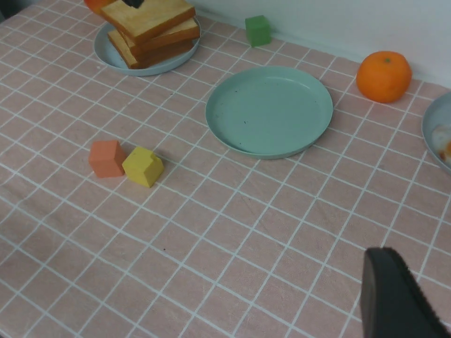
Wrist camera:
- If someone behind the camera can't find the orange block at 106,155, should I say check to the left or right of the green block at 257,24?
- left
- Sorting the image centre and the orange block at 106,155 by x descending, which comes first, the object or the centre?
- the centre
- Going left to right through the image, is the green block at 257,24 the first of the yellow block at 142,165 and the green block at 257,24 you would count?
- no
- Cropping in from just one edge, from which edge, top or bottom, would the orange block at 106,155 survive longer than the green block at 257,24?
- top
